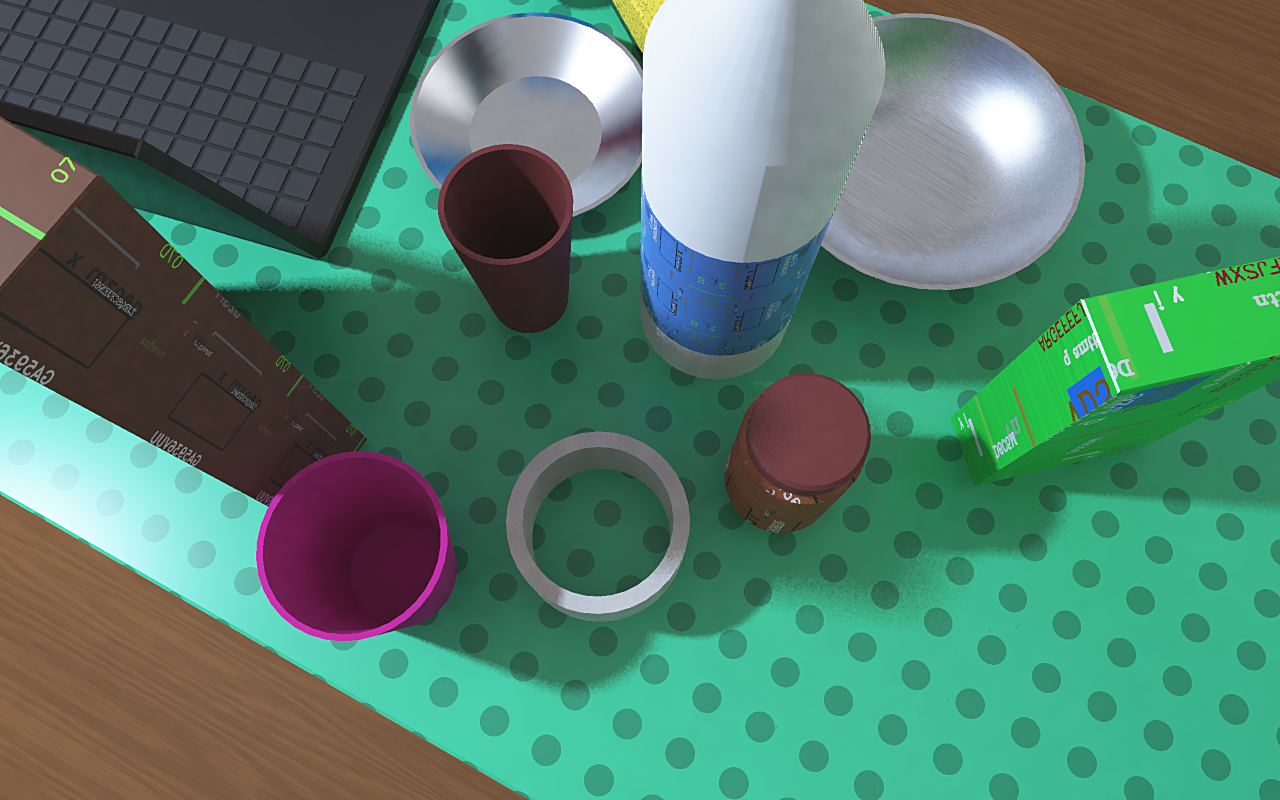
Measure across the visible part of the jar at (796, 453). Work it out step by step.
Physical size ≈ 5.9 cm
Edges: (749, 406), (839, 496)
Size in pixels = √((839 - 749)² + (496 - 406)²) = 127 px
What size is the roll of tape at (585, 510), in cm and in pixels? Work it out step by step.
Physical size ≈ 9.4 cm
Edges: (534, 459), (665, 590)
Size in pixels = √((665 - 534)² + (590 - 459)²) = 185 px
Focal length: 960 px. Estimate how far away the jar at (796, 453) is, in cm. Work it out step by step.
Depth = focal length · physical size / size in pixels = 960 · 5.9 / 127 = 44.6 cm
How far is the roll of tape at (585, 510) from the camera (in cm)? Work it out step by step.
Depth = focal length · physical size / size in pixels = 960 · 9.4 / 185 = 48.8 cm
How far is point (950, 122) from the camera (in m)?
0.604
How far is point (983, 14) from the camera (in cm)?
174.5
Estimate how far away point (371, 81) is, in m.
0.604
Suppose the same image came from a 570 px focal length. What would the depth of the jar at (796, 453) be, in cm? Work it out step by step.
Depth = focal length · physical size / size in pixels = 570 · 5.9 / 127 = 26.5 cm
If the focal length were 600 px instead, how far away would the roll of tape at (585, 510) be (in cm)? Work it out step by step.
Depth = focal length · physical size / size in pixels = 600 · 9.4 / 185 = 30.5 cm
